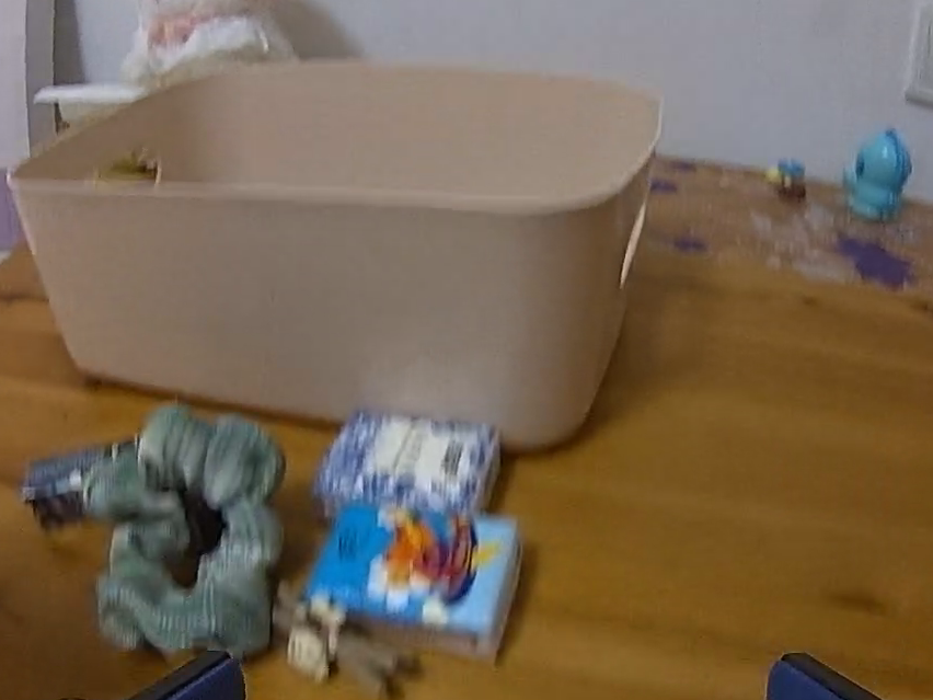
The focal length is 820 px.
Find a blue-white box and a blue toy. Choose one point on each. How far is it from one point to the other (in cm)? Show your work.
Blue-white box: at (409, 458), depth ≈ 31.5 cm
Blue toy: at (877, 175), depth ≈ 55.5 cm
Offset across the image ≈ 38.7 cm
Depth offset = 55.5 - 31.5 = 24.0 cm
Straight-line distance = sqrt(offset across the image^2 + depth offset^2) = sqrt(38.7^2 + 24.0^2) = 45.5 cm
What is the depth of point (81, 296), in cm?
33.8
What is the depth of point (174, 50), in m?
0.554
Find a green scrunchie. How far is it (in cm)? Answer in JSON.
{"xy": [193, 535], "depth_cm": 27.6}
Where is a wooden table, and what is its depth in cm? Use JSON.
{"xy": [796, 491], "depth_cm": 33.8}
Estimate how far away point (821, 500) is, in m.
0.334
